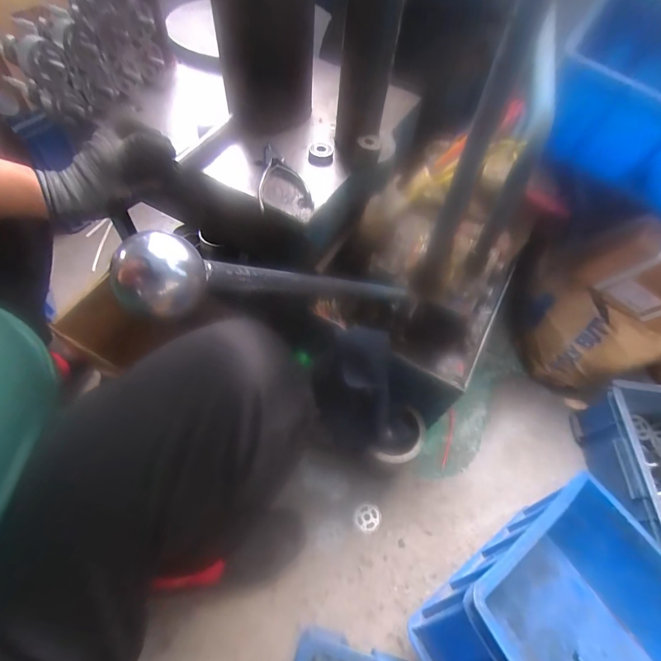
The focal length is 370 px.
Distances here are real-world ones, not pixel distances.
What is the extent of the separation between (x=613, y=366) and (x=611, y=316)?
0.365 ft

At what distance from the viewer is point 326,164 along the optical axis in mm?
501

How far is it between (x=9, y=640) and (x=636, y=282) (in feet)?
2.92

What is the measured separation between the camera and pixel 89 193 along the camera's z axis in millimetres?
440

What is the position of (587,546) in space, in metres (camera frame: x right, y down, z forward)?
(0.439, 0.369, 0.640)

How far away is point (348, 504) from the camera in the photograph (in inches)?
26.55

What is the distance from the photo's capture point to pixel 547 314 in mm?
762

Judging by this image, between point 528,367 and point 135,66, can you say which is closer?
point 135,66

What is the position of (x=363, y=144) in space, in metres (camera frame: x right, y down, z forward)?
(0.042, -0.237, 0.478)

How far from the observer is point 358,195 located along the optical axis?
521 millimetres

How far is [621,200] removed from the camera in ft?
1.95

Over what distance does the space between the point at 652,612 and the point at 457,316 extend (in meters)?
0.56

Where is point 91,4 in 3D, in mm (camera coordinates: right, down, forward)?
(-288, -393, 452)

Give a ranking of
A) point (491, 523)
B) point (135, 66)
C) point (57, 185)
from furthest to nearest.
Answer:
1. point (491, 523)
2. point (135, 66)
3. point (57, 185)

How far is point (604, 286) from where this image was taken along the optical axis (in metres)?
0.67

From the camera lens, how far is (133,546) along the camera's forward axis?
30.6 centimetres

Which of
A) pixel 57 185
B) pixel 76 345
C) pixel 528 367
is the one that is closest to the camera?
pixel 57 185

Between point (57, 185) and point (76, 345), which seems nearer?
point (57, 185)

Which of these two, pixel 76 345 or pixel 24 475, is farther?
pixel 76 345

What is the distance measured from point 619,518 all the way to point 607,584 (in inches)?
4.96

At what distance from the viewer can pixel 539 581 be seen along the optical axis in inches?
23.49

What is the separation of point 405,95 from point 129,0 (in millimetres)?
386

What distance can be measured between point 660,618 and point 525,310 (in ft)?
1.76
